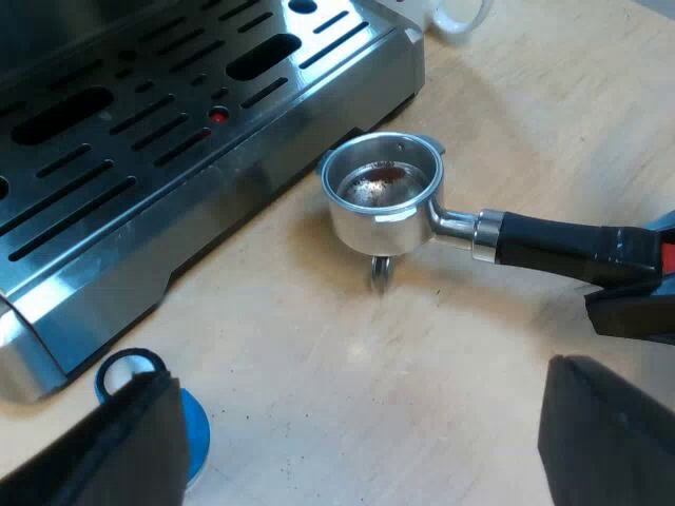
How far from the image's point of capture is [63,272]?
26.9 cm

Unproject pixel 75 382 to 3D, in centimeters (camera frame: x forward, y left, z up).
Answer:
(30.0, 12.6, -5.3)

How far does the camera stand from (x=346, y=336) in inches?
13.12

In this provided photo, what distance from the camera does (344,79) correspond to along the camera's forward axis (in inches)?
14.66

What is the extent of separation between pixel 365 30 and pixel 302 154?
0.100 meters

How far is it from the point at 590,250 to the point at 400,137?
0.348 ft

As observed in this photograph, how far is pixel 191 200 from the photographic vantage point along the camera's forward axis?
1.006 feet

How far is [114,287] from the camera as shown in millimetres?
284

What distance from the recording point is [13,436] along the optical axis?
0.922 feet

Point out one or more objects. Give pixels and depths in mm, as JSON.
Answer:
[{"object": "espresso machine", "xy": [158, 137], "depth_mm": 327}, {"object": "bench", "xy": [315, 347], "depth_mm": 327}, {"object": "handle", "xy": [550, 245], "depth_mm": 288}]

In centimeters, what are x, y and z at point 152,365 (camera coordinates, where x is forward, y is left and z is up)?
(23.2, 7.0, -3.5)

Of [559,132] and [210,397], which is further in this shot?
[559,132]

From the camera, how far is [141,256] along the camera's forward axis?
0.953ft

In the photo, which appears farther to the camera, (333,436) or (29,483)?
(333,436)

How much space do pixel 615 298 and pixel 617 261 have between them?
1.7cm

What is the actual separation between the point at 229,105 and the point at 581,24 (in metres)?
0.352

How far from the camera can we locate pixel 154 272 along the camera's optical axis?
0.988ft
